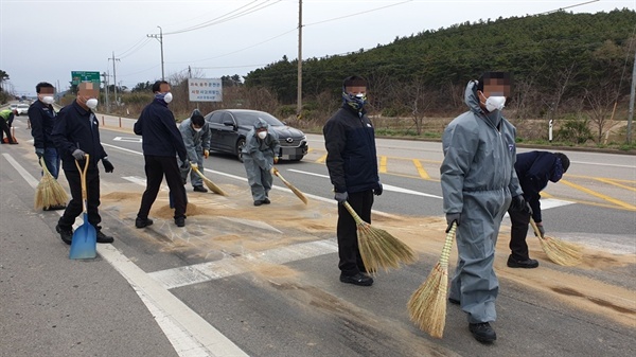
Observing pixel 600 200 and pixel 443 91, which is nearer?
pixel 600 200

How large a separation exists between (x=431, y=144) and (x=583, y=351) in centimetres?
1764

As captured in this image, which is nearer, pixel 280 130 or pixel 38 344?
pixel 38 344

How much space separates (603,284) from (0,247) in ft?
21.0

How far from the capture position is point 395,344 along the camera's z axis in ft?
10.5

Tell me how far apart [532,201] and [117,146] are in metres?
17.9

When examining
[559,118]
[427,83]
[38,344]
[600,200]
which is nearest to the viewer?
[38,344]

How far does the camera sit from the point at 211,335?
3.33m

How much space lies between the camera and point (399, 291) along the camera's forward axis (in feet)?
13.5

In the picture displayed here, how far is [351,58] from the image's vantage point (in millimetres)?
65188

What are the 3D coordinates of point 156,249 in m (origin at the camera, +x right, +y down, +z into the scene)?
(-1.84, 0.81, 5.32)

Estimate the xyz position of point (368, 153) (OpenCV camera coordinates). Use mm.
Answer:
(445, -225, 4125)

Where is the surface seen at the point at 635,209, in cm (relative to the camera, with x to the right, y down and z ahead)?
(512, 50, 752)

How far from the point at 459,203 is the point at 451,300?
111 cm

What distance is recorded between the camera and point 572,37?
4544 cm

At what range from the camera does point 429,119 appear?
38.6m

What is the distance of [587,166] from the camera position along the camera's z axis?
12.5 metres

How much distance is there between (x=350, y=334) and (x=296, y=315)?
0.52m

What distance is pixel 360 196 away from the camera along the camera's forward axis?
167 inches

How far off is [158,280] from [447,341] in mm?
2652

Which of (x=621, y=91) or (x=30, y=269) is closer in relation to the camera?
(x=30, y=269)

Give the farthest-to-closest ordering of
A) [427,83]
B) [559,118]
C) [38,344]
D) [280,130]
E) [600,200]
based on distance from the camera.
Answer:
[427,83], [559,118], [280,130], [600,200], [38,344]

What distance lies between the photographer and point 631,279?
442 cm
